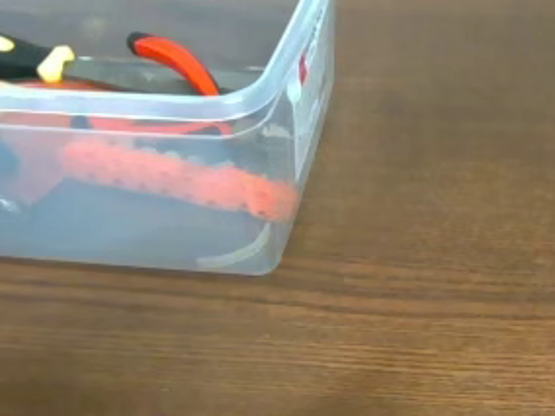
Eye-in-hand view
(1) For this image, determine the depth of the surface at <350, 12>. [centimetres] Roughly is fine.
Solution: Roughly 46 centimetres
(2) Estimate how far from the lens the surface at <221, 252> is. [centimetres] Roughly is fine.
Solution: Roughly 28 centimetres
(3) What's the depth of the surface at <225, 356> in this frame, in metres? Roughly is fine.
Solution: Roughly 0.26 metres
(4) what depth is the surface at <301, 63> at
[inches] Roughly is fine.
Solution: Roughly 10 inches
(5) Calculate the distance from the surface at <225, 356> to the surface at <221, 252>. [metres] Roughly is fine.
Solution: Roughly 0.05 metres
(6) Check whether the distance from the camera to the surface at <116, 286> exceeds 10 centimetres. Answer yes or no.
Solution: Yes
